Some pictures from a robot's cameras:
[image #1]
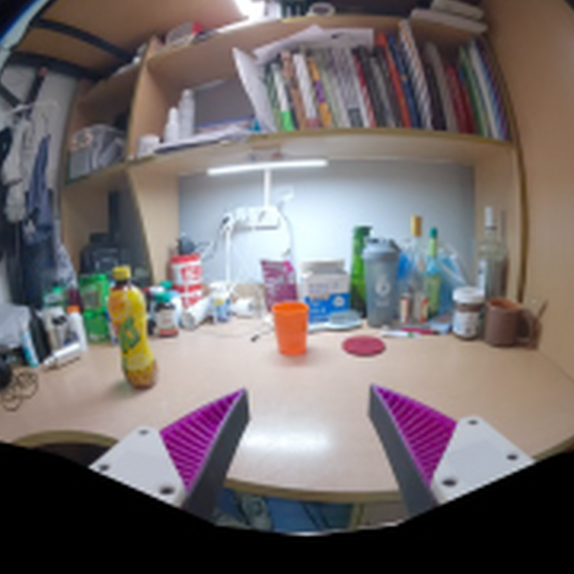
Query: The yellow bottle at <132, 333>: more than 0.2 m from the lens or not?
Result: Yes.
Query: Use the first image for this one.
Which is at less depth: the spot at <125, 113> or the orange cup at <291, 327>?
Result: The orange cup at <291, 327>.
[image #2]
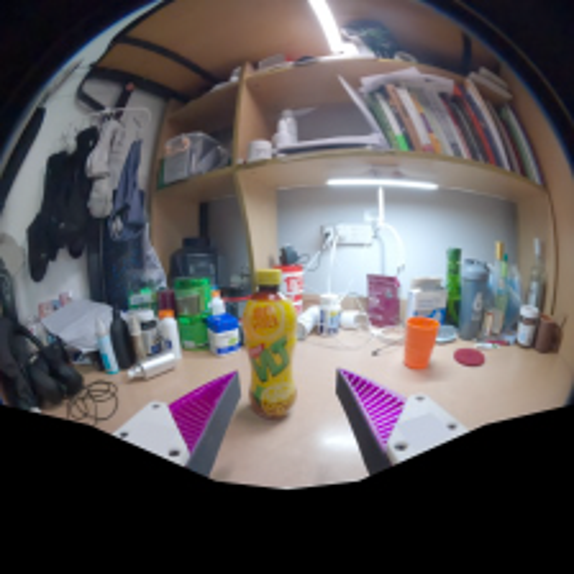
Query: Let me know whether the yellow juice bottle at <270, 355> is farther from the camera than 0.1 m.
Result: Yes.
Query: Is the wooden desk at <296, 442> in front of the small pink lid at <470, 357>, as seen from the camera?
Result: Yes.
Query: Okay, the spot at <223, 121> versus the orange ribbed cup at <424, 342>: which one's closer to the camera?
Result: The orange ribbed cup at <424, 342>.
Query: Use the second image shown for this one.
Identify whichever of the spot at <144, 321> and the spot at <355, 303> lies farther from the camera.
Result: The spot at <355, 303>.
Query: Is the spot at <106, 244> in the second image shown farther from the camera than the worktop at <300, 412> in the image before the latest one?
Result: Yes.
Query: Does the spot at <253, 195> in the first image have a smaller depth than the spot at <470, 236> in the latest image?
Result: No.
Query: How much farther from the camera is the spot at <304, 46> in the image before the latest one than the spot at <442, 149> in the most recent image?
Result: 0.107 m.
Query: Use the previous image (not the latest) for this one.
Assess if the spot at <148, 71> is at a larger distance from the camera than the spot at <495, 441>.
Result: Yes.
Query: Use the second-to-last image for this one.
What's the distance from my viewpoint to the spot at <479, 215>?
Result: 0.684 m.
